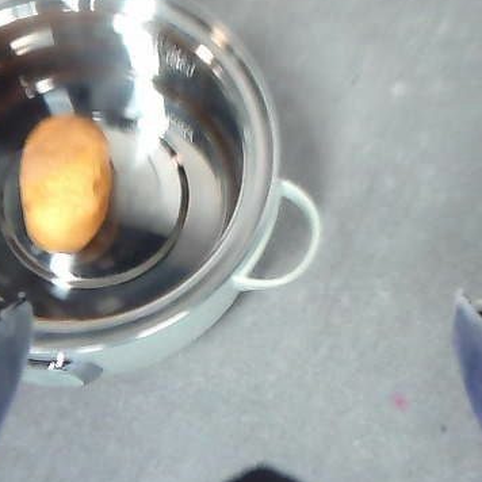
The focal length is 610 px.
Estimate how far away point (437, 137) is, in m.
0.55
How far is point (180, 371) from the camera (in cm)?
45.6
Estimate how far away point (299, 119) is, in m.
0.54
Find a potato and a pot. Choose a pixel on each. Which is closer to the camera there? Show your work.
Potato: pixel (65, 183), depth ≈ 37.6 cm
Pot: pixel (146, 194), depth ≈ 47.4 cm
Depths: 37.6 < 47.4
Answer: potato
